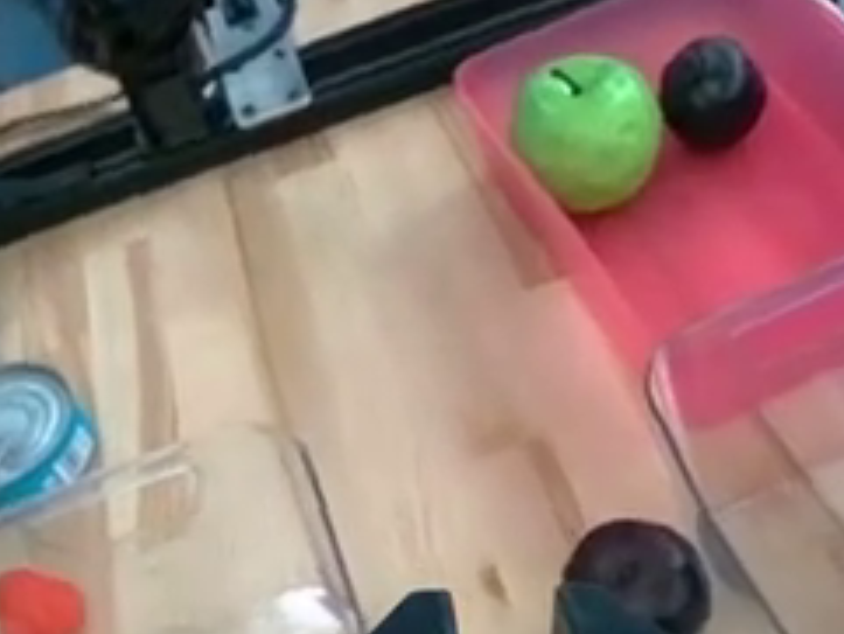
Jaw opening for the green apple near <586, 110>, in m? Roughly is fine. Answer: About 0.08m.
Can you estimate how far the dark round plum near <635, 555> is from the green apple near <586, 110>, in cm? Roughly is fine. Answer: About 26cm.
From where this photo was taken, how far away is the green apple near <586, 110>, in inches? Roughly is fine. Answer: About 23in.
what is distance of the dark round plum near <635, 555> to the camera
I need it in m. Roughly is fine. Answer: About 0.44m.
